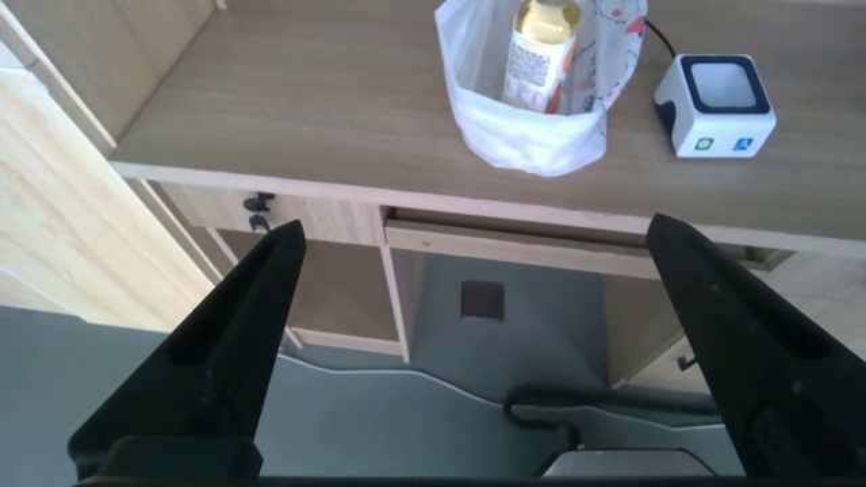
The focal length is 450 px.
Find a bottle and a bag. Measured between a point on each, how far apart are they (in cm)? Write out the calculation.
Bottle: pixel (543, 49), depth ~ 43.9 cm
Bag: pixel (543, 144), depth ~ 44.2 cm
Gap in the image plane ~ 9.2 cm
Depth gap = 44.2 - 43.9 = 0.3 cm
Distance = sqrt(gap in the image plane**2 + depth gap**2) = sqrt(9.2**2 + 0.3**2) = 9.2 cm
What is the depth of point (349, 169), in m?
0.497
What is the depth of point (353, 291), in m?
1.050
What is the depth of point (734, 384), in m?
0.093
